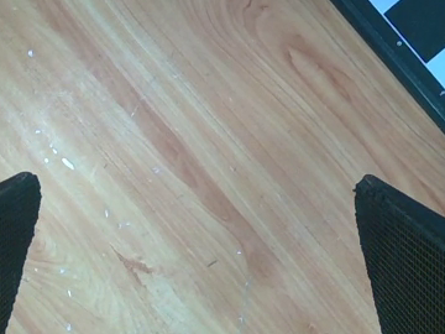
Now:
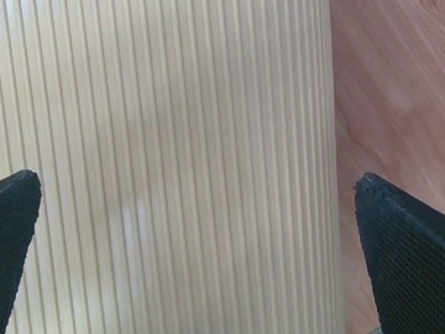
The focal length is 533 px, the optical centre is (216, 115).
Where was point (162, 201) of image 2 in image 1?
out of view
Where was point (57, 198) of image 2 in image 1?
out of view
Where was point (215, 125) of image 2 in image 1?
out of view
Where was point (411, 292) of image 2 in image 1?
on the gripper
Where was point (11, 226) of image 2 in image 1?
on the gripper
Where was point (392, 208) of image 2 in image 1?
on the gripper
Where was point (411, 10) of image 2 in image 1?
hidden
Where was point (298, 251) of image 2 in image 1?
out of view
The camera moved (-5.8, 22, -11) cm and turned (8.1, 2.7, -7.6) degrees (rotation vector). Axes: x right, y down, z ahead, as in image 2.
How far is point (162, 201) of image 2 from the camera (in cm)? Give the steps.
Match in image 1: out of view, so can't triangulate
Depth by eye ≈ 18.7 cm
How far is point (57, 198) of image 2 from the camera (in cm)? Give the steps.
Match in image 1: out of view, so can't triangulate
Depth by eye ≈ 18.6 cm
